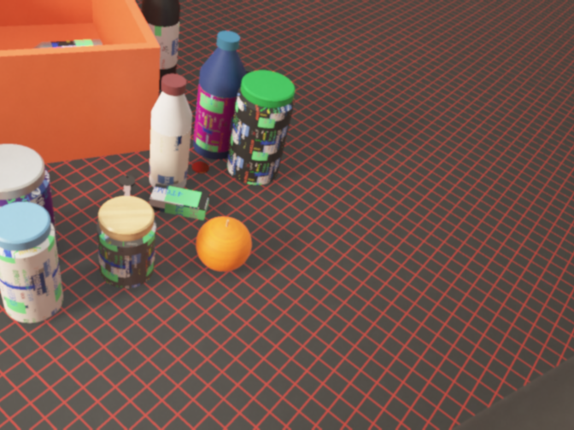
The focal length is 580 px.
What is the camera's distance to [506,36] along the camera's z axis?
4.631 ft

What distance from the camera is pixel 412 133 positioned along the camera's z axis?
3.372 feet

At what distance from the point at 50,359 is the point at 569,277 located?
698 mm

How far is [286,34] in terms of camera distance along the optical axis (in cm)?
120.7

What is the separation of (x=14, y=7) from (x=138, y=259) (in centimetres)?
63.8

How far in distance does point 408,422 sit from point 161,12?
2.228 feet

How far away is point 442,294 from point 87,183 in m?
0.50

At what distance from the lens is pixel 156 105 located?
0.73 meters

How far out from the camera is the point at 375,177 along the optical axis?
3.014 ft

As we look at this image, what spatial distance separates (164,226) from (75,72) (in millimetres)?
225

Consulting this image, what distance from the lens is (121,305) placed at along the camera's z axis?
659mm

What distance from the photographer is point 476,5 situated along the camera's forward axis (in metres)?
1.52

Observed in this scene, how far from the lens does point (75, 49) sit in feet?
2.33

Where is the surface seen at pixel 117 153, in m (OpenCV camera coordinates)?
(-0.249, -0.090, 0.842)

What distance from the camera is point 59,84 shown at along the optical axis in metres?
0.73

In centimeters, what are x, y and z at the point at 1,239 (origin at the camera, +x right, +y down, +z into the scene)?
(-26.5, 2.3, 53.0)

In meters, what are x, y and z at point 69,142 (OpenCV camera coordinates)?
(-0.302, -0.100, 0.794)
